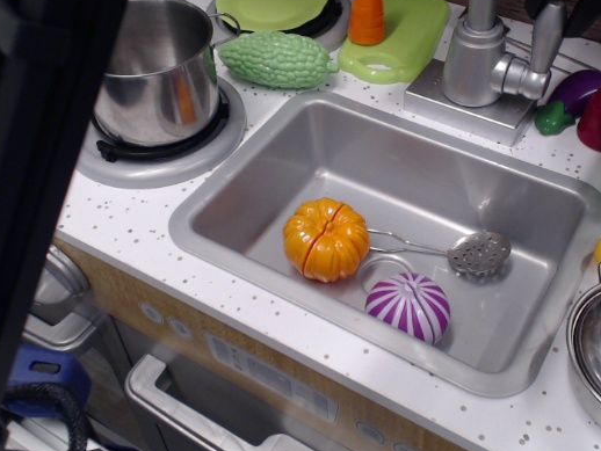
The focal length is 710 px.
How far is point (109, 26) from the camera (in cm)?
15.9
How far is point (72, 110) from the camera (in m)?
0.163
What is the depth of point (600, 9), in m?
0.440
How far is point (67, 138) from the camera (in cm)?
16.6
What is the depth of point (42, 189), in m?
0.168
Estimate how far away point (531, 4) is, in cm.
46.7
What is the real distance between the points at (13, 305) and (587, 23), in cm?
38.5
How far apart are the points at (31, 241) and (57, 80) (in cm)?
4.3
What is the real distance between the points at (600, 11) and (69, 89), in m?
0.365
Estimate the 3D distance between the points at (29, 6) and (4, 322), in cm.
8.2
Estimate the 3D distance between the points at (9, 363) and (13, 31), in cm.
9.0
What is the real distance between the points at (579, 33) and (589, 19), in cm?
1.4
